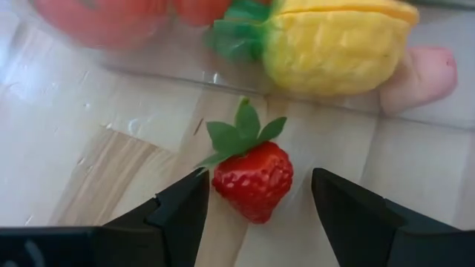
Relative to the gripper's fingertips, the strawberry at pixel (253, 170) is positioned 0.5 centimetres left, 1.3 centimetres up and 1.8 centimetres back.
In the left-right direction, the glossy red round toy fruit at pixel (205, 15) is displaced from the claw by 2.4 centimetres left.
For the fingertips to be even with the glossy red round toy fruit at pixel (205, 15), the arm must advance 1.0 centimetres.
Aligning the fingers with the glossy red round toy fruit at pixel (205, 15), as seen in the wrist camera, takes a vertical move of 6.8 centimetres up.
